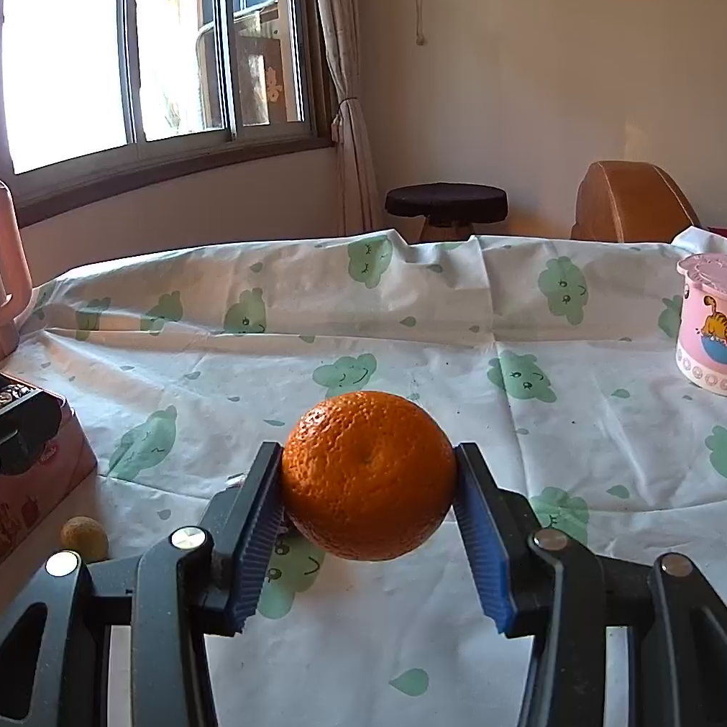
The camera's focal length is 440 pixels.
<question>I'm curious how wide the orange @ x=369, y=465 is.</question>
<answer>About 0.043 m</answer>
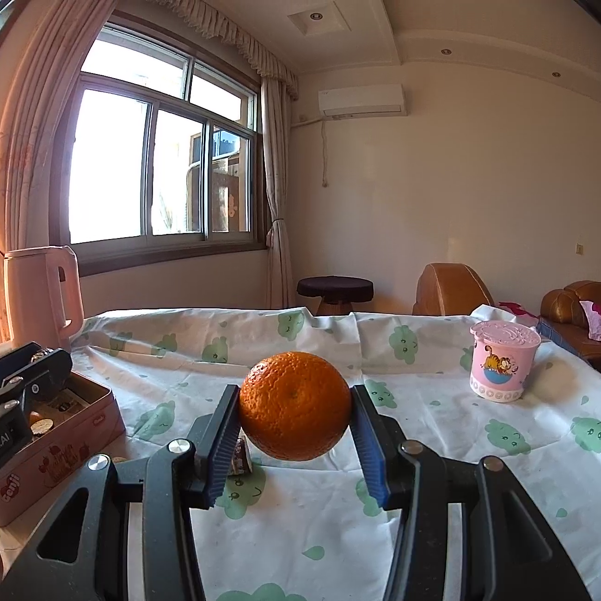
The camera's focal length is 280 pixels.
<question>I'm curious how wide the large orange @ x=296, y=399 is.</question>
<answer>About 0.043 m</answer>
